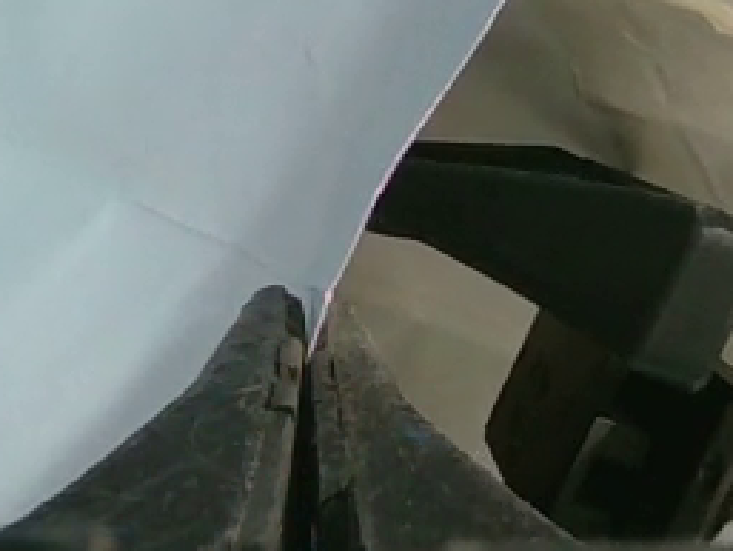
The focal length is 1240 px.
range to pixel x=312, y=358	119 mm
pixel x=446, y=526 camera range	80 mm
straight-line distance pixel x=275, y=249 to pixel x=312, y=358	39 mm
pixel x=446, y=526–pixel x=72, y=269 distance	110 mm
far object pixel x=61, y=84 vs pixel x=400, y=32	pixel x=61, y=84
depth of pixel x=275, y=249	156 mm
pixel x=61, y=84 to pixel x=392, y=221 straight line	58 mm
